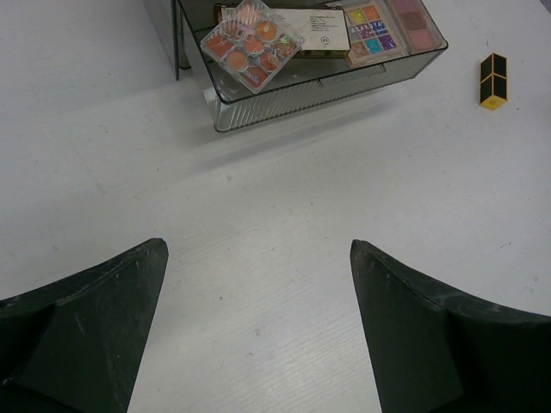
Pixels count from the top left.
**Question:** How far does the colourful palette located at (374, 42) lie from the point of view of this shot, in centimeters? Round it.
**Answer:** 36

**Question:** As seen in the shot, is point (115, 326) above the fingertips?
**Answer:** no

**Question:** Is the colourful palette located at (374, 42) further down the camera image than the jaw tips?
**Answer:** no

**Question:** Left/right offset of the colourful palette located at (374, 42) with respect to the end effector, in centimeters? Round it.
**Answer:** right by 12

